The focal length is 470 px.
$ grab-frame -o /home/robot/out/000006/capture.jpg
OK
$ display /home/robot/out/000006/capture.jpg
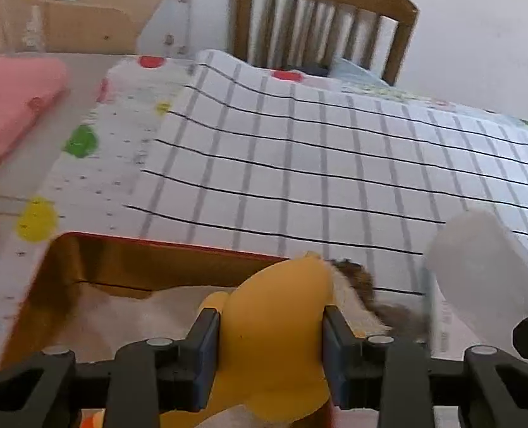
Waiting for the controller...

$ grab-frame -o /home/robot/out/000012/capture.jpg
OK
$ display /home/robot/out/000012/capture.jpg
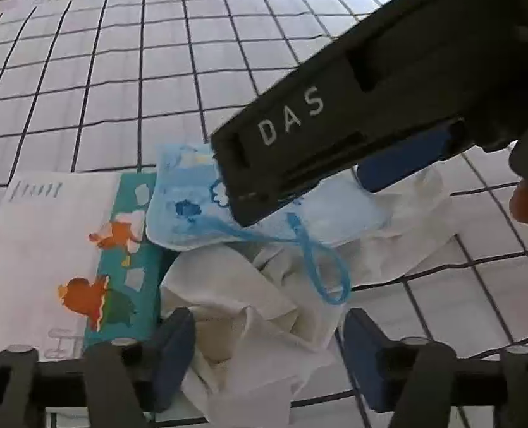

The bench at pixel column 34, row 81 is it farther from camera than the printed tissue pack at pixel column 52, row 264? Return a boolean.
True

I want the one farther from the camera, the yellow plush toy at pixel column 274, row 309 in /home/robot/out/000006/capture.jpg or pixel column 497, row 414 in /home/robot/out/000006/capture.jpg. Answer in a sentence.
The more distant is the yellow plush toy at pixel column 274, row 309 in /home/robot/out/000006/capture.jpg.

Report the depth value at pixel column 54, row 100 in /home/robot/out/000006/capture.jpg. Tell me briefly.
Around 52.1 centimetres.

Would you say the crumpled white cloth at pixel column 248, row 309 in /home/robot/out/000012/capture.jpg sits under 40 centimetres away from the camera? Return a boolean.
True

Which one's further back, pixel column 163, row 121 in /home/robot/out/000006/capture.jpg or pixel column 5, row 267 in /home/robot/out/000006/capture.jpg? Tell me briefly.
My answer is pixel column 163, row 121 in /home/robot/out/000006/capture.jpg.

